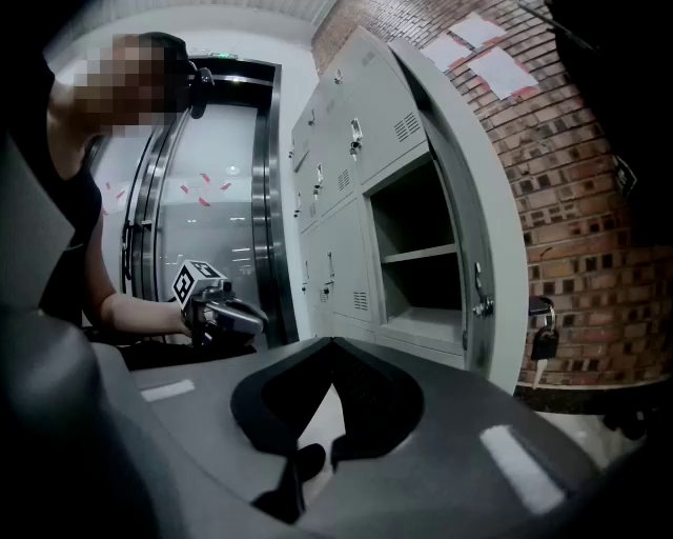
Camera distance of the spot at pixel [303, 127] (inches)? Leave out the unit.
31.5
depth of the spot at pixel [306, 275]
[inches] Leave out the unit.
35.2
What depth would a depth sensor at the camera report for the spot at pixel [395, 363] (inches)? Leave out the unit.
2.9
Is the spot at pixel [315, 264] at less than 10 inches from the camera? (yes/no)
no
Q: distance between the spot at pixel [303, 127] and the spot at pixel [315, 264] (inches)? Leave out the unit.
34.2
